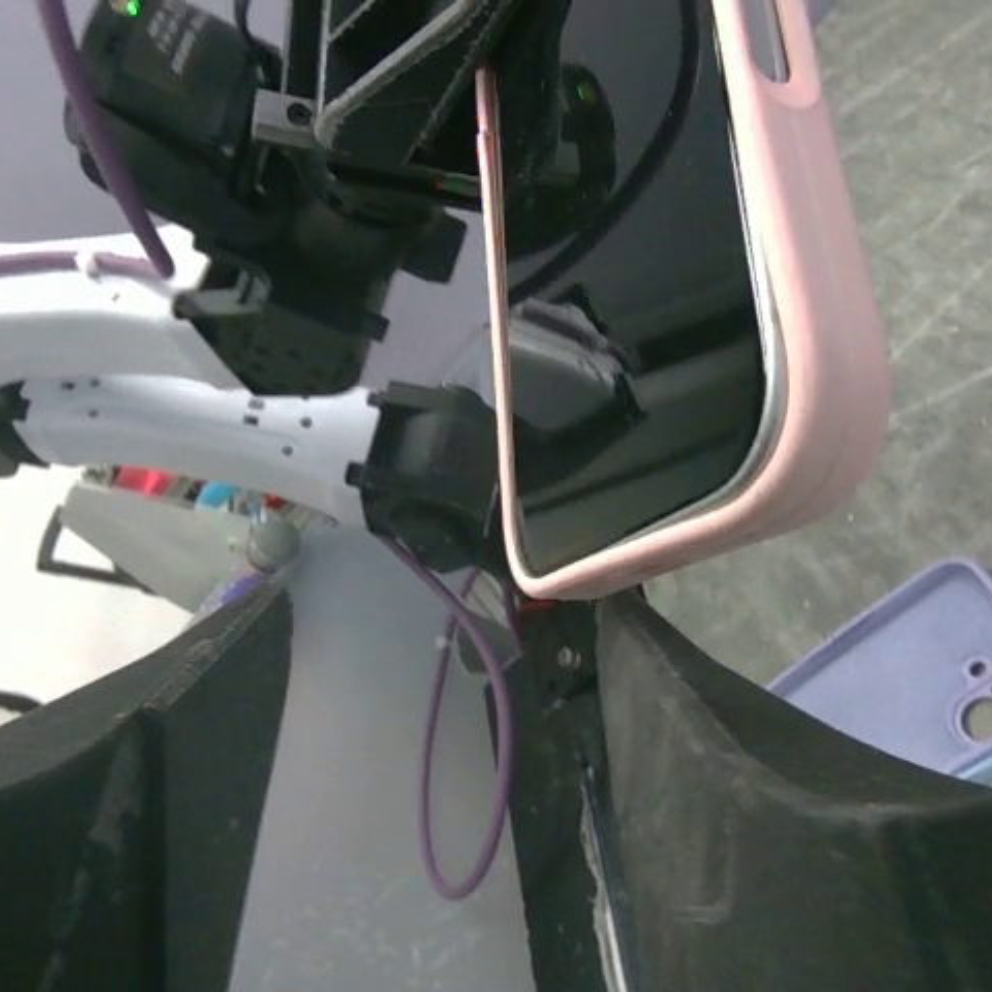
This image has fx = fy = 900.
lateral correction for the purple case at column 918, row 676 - Right
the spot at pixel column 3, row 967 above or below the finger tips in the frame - Below
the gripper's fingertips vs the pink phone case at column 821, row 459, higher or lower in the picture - Lower
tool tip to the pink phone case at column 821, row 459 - 8 centimeters
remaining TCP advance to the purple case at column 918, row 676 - 9 centimeters
